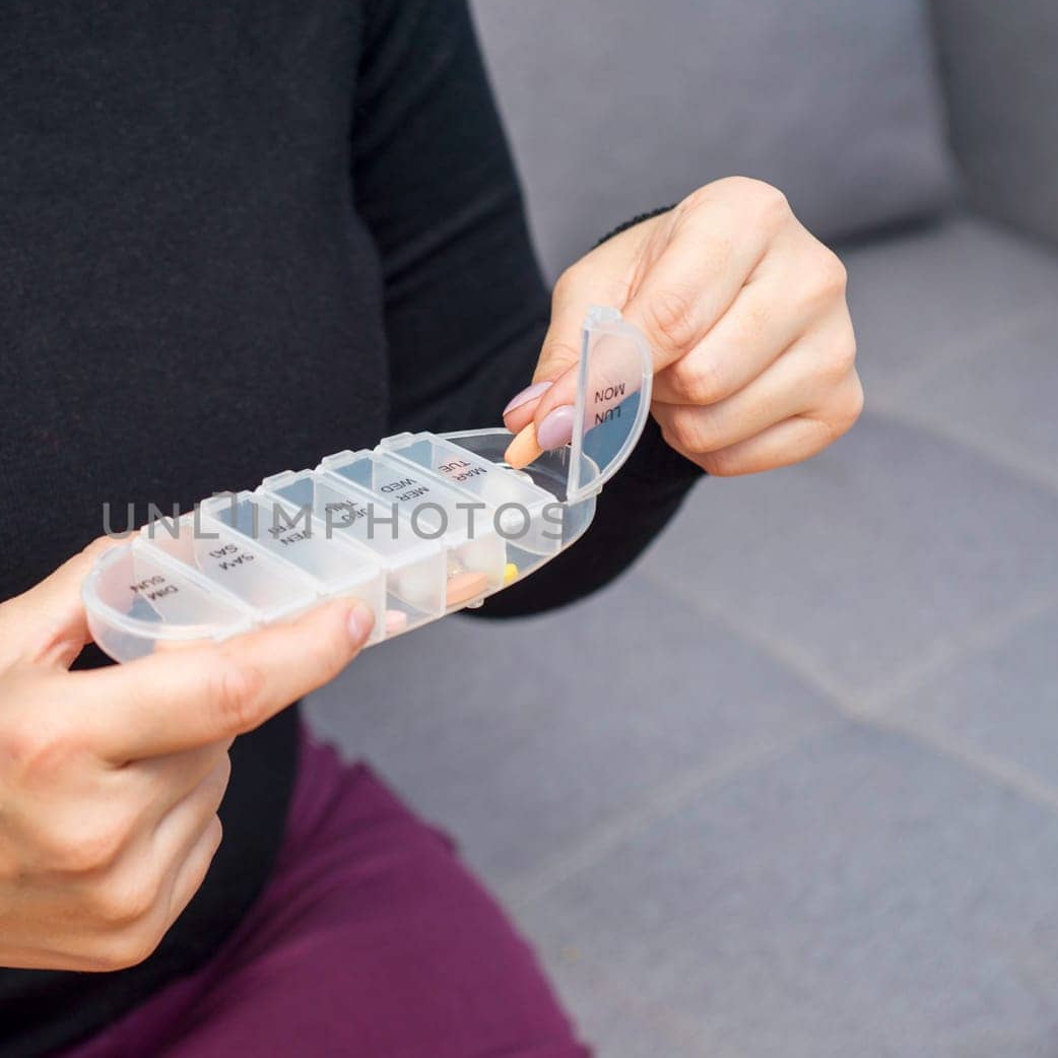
Query: what is distance of pixel x=778, y=259 to the camera
1) 0.583 metres
2) 1.120 metres
Result: 1
Query: What's the distance from my viewpoint to the plastic pill organizer?
1) 0.256 metres
2) 1.179 metres
3) 0.549 metres
Result: 3
Query: depth from camera for pixel x=278, y=511
1) 0.365 metres
2) 0.552 metres
Result: 2
Query: What is the distance between the camera and pixel x=172, y=402?
1) 0.394 metres
2) 0.242 metres
3) 0.642 metres
4) 1.046 metres
Result: 3
Query: Compute the norm of the vector from the plastic pill organizer near x=378, y=523 to pixel x=278, y=511.
1) 0.025 metres
2) 0.013 metres
Result: 1
Query: i need the depth for pixel x=52, y=84
1) 0.381 metres
2) 0.638 metres
Result: 2
